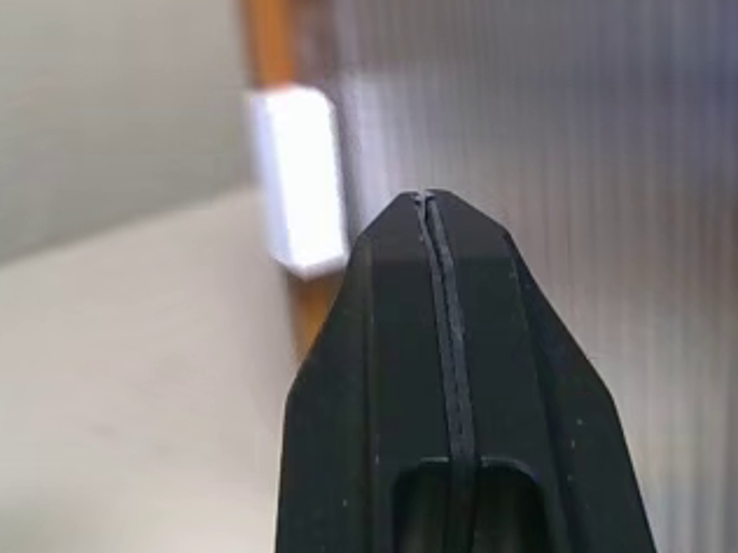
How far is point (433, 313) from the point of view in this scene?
80mm

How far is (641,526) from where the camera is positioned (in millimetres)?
69

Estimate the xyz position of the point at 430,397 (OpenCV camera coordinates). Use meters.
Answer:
(0.005, 0.009, 0.073)

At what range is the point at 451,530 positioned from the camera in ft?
0.237

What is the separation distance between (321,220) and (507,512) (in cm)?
24.6

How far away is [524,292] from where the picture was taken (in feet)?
0.272

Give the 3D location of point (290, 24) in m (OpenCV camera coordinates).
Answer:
(-0.026, -0.084, 0.298)

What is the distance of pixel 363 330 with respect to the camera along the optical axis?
0.269 feet

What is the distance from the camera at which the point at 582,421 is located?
7.5 cm

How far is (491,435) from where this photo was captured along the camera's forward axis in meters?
0.071

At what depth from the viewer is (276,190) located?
1.032ft

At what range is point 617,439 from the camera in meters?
0.074

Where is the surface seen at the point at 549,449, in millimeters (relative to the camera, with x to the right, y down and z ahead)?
(14, 13, 71)
